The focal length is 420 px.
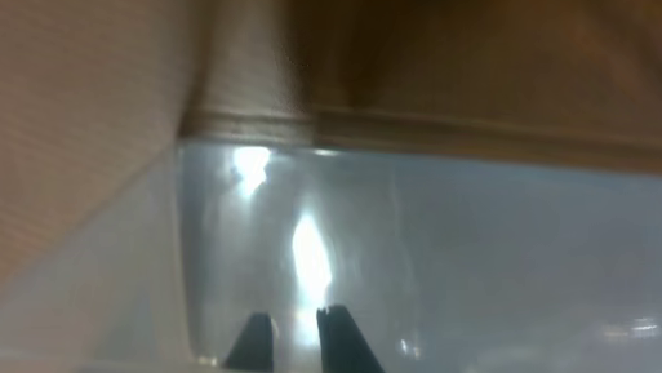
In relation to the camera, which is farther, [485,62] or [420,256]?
[420,256]

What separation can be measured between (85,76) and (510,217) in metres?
0.153

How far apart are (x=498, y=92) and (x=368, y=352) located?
0.267 ft

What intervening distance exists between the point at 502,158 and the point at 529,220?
0.095 ft

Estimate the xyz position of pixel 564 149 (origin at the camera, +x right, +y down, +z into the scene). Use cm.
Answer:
(6.9, -1.1, 12.6)

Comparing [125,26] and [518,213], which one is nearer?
[125,26]

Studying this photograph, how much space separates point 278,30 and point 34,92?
76mm

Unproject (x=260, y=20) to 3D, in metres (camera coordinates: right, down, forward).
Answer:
(-0.019, -0.044, 0.110)

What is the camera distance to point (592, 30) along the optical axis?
10.9cm

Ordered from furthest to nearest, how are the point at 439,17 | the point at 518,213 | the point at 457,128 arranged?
the point at 518,213 → the point at 457,128 → the point at 439,17

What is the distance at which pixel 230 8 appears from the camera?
0.108 metres

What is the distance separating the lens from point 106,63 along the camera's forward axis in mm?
116

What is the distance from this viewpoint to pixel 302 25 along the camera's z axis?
11.0 centimetres

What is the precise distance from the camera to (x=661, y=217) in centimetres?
13.5

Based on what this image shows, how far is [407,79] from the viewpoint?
4.59 inches

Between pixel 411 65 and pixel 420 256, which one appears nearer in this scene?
pixel 411 65

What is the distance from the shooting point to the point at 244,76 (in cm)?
11.7

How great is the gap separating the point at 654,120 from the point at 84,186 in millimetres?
176

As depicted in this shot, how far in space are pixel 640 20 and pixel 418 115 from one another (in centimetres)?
5.9

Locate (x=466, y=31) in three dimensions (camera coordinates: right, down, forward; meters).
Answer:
(0.035, -0.041, 0.110)

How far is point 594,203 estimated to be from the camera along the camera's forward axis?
13.4 cm

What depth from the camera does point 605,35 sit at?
0.110 m

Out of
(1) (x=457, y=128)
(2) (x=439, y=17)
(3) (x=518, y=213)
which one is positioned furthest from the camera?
(3) (x=518, y=213)
